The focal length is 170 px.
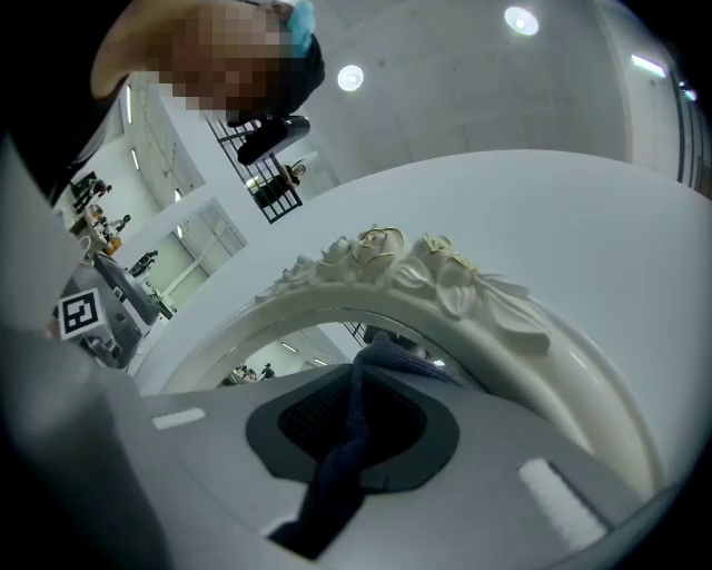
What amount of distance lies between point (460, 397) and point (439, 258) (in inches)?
3.34

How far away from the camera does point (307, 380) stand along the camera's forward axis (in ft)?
0.265

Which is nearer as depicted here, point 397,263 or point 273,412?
point 273,412

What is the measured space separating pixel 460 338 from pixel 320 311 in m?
0.163

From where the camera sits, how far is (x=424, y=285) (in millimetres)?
111

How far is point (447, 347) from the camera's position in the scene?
0.102 metres

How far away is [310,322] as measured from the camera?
0.758 feet

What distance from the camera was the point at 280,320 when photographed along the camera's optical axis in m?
0.225

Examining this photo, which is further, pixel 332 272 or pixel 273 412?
pixel 332 272

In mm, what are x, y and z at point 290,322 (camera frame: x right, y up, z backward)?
(-97, -58, -230)

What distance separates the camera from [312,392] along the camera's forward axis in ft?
0.231

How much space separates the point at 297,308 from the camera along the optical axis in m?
0.213

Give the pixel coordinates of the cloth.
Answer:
(344,457)

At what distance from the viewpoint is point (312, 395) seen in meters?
0.070

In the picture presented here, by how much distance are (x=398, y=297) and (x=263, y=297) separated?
194 mm

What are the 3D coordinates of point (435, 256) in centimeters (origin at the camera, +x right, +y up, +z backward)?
(5.5, 1.8, -11.2)

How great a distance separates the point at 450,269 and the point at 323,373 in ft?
0.333

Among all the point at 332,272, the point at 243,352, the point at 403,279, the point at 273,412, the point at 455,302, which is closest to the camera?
the point at 273,412
